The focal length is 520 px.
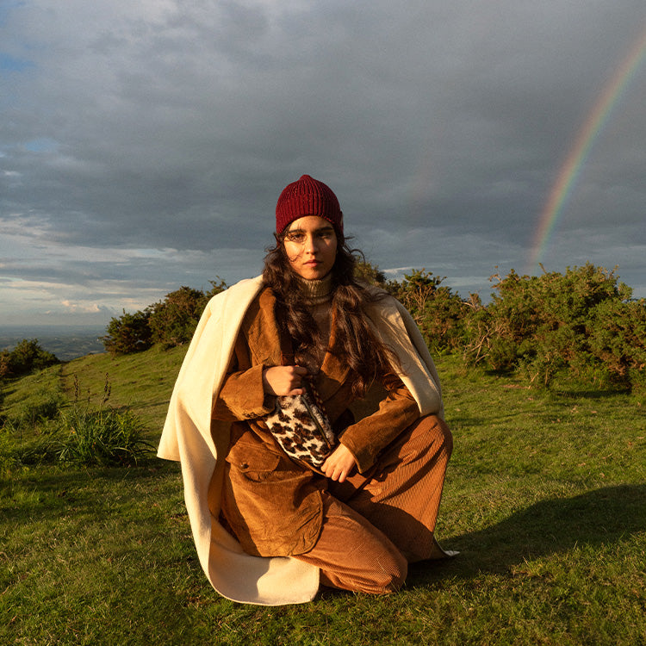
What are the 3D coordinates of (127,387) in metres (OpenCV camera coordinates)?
(-7.46, 2.44, 19.75)

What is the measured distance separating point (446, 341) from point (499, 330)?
3166 mm

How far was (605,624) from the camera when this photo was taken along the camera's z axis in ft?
7.82

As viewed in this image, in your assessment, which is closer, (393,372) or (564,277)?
(393,372)

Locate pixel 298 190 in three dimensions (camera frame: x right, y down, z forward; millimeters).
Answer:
(-137, -736, 2891)

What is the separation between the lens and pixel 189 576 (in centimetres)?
306

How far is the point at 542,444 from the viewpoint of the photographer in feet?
26.0

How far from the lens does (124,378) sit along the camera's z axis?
22.2 metres

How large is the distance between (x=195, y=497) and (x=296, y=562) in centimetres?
64

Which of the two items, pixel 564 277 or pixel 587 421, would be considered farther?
pixel 564 277

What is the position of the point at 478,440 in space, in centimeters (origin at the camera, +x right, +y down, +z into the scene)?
(250, 189, 834)

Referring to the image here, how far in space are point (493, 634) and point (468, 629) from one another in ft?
0.37

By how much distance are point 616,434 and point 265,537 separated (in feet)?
24.1

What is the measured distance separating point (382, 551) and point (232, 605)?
0.87 m

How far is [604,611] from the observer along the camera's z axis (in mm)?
2492

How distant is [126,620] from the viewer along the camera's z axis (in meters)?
2.64

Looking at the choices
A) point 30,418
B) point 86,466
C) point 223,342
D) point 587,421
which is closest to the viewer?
point 223,342

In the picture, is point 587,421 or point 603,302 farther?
point 603,302

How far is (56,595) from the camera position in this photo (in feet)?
9.69

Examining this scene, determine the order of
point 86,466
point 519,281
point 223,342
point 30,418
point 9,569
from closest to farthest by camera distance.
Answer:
1. point 223,342
2. point 9,569
3. point 86,466
4. point 30,418
5. point 519,281

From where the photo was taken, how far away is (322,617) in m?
2.57

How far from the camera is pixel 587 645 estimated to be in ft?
7.36

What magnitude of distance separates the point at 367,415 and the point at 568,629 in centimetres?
138
